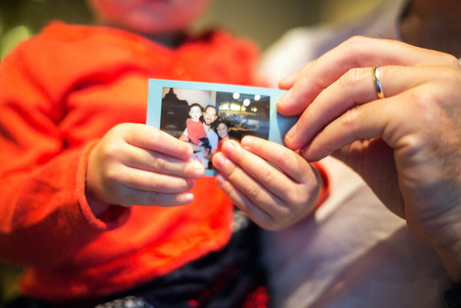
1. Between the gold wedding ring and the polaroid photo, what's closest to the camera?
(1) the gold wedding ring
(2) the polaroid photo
1
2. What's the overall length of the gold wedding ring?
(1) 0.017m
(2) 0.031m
1
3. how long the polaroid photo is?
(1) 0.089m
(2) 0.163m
1
